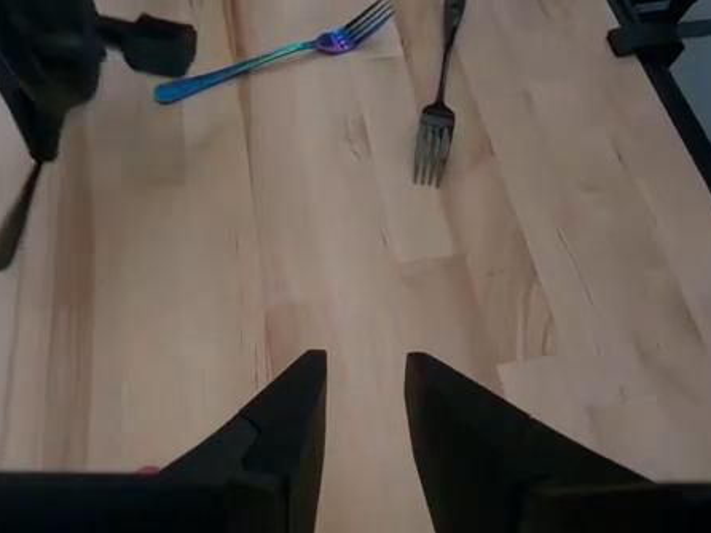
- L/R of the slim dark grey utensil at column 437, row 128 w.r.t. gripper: Right
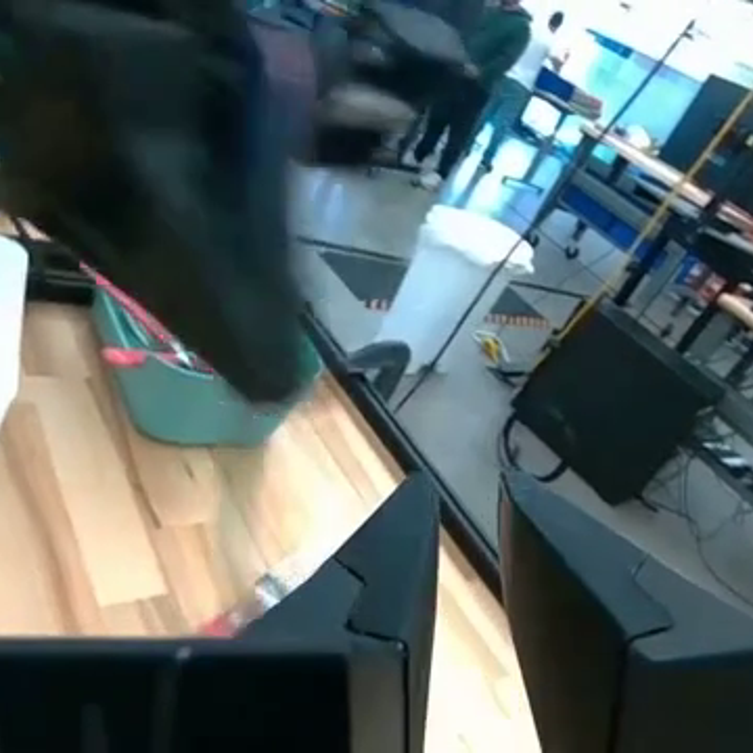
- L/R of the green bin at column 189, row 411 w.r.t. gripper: Left
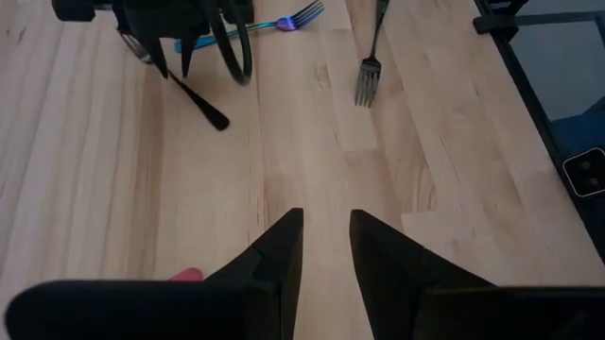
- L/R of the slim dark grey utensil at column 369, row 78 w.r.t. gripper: Right
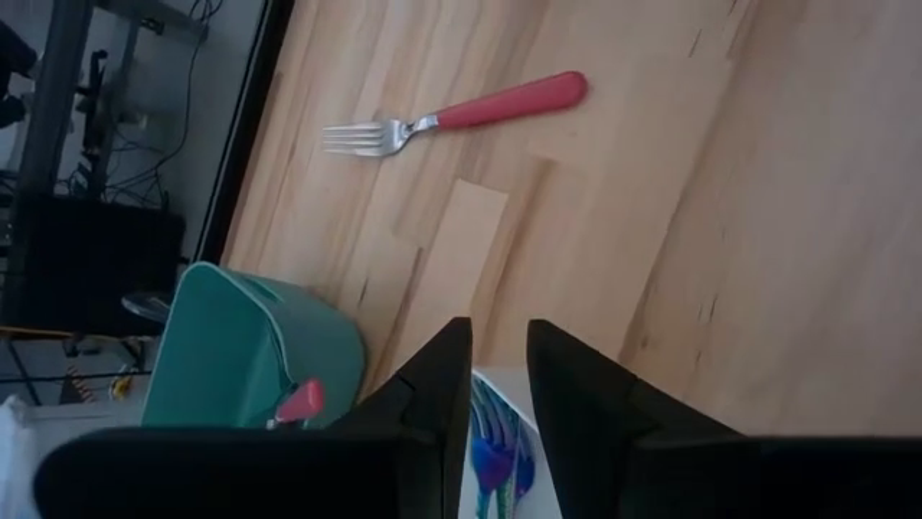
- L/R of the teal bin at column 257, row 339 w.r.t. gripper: Left
